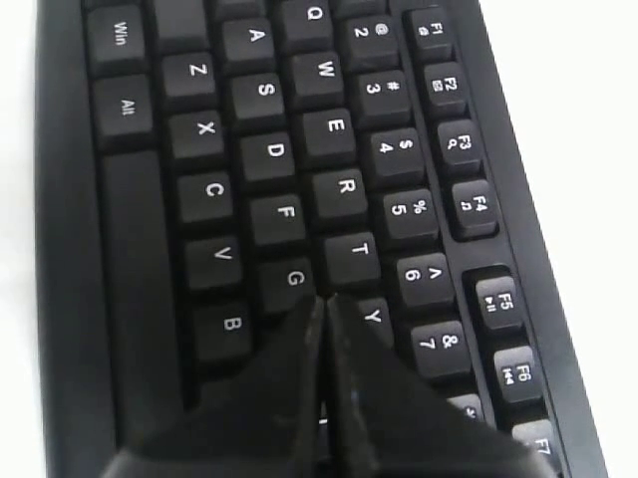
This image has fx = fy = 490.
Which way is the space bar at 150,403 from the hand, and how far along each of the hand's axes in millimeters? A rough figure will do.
left by 45 mm, down by 15 mm, forward by 2 mm

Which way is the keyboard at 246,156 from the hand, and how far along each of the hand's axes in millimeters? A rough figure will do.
left by 22 mm, up by 41 mm, forward by 39 mm

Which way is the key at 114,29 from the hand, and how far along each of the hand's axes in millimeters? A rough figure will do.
left by 63 mm, up by 75 mm, forward by 60 mm

